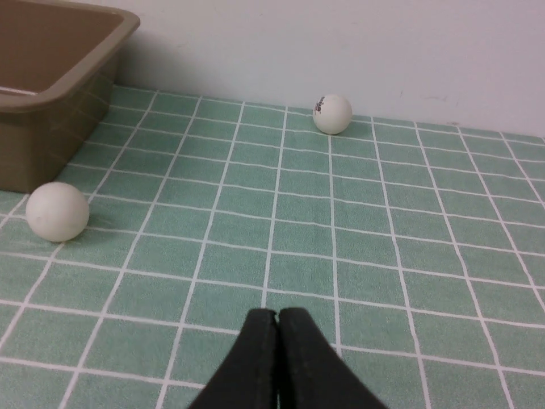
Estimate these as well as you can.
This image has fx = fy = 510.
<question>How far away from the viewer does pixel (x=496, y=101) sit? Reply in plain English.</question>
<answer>In camera coordinates, pixel (x=496, y=101) has a depth of 575 millimeters.</answer>
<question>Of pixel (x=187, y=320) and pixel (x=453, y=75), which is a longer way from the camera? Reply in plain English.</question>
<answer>From the camera's viewpoint, the farther of pixel (x=187, y=320) and pixel (x=453, y=75) is pixel (x=453, y=75).</answer>
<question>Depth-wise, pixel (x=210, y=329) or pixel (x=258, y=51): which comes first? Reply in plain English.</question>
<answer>Between pixel (x=210, y=329) and pixel (x=258, y=51), the one more in the foreground is pixel (x=210, y=329).</answer>
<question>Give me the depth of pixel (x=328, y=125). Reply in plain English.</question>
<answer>From the viewpoint of this photo, pixel (x=328, y=125) is 526 millimeters away.</answer>
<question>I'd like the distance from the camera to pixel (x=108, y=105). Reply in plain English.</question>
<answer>In camera coordinates, pixel (x=108, y=105) has a depth of 516 millimeters.</answer>
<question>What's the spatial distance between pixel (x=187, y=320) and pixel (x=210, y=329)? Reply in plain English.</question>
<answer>A string stretched from pixel (x=187, y=320) to pixel (x=210, y=329) would measure 16 millimeters.</answer>
